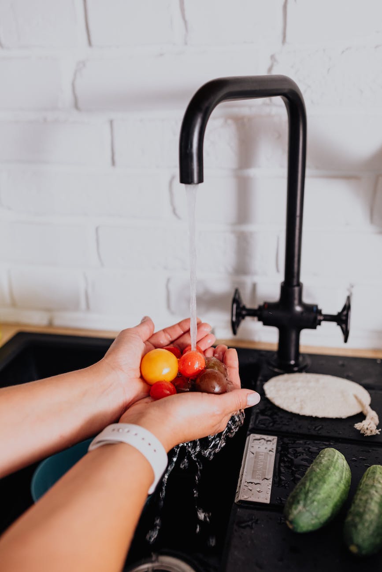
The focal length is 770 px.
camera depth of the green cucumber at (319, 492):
71.2 cm
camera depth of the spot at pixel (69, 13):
95.0 cm
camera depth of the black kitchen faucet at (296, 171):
87.6 cm
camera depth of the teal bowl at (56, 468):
91.1 cm
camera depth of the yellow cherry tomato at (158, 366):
84.6 cm
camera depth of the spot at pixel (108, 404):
82.0 cm
